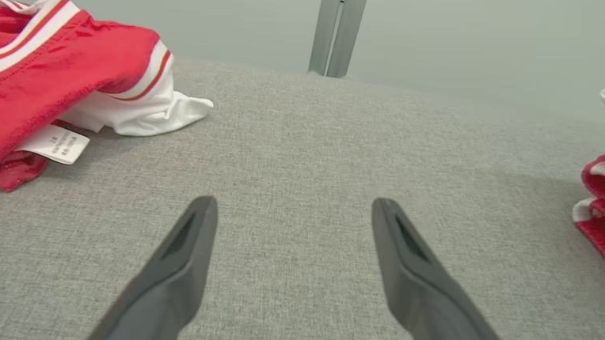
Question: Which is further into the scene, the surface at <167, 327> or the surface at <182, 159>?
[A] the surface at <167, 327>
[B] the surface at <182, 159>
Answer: B

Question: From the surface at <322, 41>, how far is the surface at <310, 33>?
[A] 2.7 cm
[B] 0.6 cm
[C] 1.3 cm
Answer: A

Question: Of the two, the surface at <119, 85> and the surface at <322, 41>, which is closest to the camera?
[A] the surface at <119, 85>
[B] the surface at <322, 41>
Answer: A

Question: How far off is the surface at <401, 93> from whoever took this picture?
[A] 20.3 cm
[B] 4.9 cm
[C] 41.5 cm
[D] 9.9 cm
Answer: C

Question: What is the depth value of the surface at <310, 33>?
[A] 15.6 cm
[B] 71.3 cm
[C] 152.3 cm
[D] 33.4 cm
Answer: B

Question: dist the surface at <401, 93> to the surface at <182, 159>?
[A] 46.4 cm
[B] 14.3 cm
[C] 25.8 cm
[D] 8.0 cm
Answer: C

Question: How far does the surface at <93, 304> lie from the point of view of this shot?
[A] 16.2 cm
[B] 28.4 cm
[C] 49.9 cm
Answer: A

